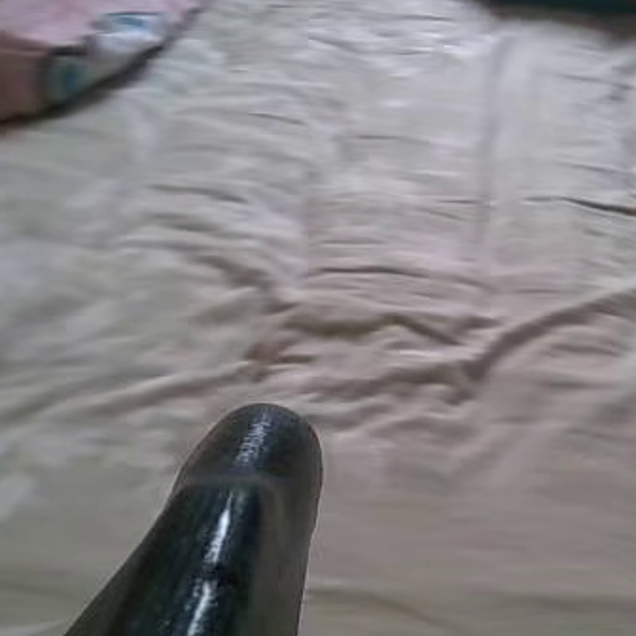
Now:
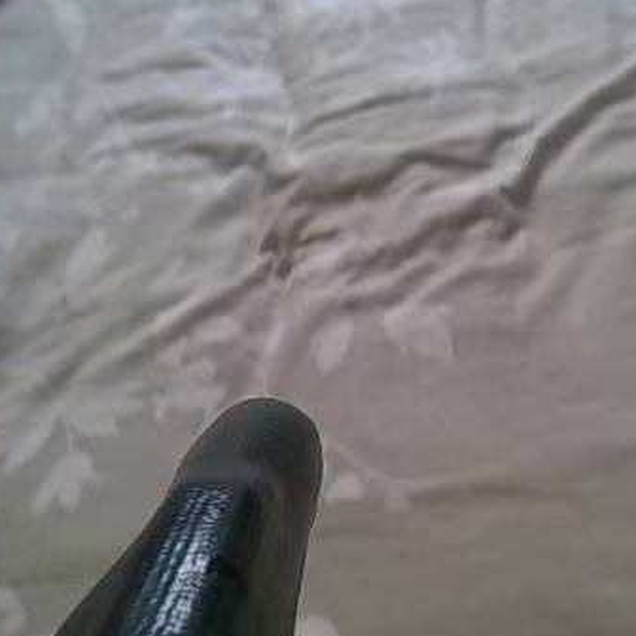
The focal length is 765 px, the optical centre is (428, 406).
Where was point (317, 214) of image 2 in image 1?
[300, 341]
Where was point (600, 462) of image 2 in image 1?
[486, 602]
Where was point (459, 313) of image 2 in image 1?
[398, 450]
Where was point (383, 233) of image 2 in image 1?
[352, 370]
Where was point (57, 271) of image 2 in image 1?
[60, 322]
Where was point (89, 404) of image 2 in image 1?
[49, 437]
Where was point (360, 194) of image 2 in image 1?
[342, 334]
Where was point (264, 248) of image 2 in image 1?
[247, 355]
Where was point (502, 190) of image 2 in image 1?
[463, 364]
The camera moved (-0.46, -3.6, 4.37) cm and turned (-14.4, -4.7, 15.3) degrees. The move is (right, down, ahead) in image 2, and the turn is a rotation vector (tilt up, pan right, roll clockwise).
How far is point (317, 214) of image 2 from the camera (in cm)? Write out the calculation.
Same point in image 1: (300, 341)
Lens distortion: small
With the camera's turn undone = (300, 341) rotated by (14.4, 4.7, -15.3) degrees = (319, 173)
Parallax in y = 173 - 214 = -41 px
Pixels from centre = 173 - 406 = -233 px
Depth = (focal length × move down - pixels from centre × move ahead) / parallax = (765 × (-3.6) - (-233) × 4.37) / (-41) = (-2754 - (-1018.21)) / (-41) = -1735.79 / (-41) = 42.3 cm
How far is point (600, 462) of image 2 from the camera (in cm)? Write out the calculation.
Same point in image 1: (486, 602)
Lens distortion: small
With the camera's turn undone = (486, 602) rotated by (14.4, 4.7, -15.3) degrees = (570, 379)
Parallax in y = 379 - 462 = -83 px
Pixels from centre = 379 - 406 = -27 px
Depth = (focal length × move down - pixels from centre × move ahead) / parallax = (765 × (-3.6) - (-27) × 4.37) / (-83) = (-2754 - (-117.99)) / (-83) = -2636.01 / (-83) = 31.8 cm
